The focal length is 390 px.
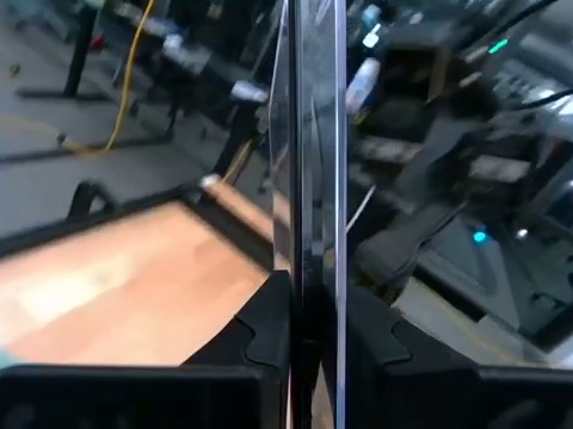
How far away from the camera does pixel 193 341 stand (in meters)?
0.473

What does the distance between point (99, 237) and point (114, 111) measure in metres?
2.933

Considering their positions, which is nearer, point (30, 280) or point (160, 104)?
point (30, 280)

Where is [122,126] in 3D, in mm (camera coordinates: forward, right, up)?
(2934, -1291, 690)

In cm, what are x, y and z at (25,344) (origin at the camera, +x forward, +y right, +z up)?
(35.9, -26.0, -13.0)

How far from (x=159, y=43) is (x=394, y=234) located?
6.260 feet

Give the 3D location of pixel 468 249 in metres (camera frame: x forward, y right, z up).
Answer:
(1.097, 0.494, -0.097)

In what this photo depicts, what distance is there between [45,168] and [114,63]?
2024 millimetres

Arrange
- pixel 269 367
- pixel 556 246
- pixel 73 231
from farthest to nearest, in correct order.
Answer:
1. pixel 556 246
2. pixel 73 231
3. pixel 269 367

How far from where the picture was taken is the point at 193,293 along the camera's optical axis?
0.540m

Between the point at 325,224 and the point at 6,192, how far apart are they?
2.133 meters

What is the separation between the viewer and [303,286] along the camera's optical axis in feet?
0.296

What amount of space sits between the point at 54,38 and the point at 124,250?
14.032 ft

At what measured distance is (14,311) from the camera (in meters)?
0.379

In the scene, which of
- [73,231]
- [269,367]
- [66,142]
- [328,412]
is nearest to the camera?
[269,367]

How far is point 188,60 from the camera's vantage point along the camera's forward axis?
1924 mm

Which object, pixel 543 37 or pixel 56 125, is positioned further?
pixel 543 37

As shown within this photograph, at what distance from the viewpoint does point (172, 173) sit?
8.934 ft

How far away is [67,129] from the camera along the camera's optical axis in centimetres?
249.4

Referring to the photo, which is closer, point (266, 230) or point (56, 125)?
point (266, 230)

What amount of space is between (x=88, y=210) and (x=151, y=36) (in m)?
1.798

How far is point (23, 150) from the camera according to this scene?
6.727 feet

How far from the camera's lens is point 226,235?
694 millimetres
